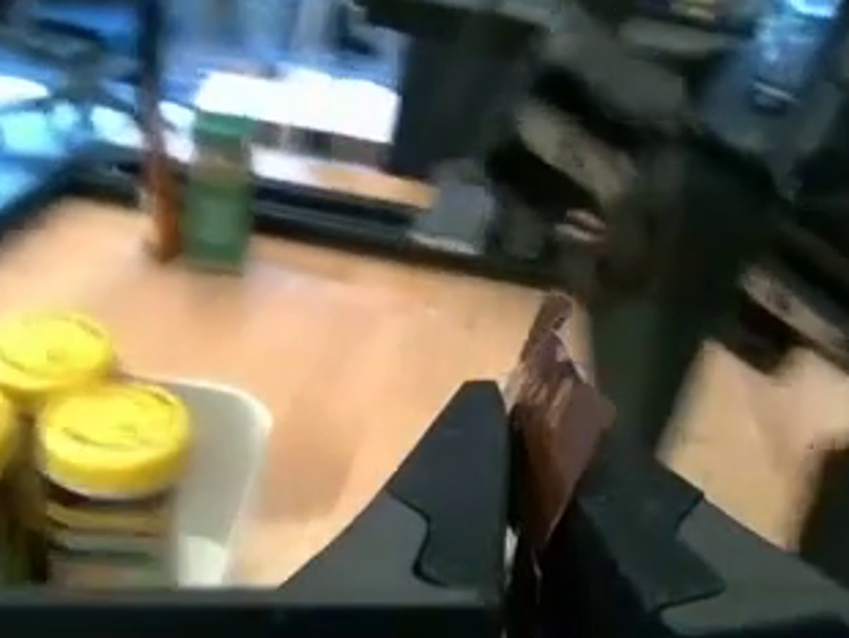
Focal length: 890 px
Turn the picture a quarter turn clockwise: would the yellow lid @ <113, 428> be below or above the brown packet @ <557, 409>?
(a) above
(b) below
(a)
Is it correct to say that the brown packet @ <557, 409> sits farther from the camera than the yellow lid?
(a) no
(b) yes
(a)
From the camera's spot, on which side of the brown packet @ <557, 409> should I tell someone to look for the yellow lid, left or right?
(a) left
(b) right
(a)
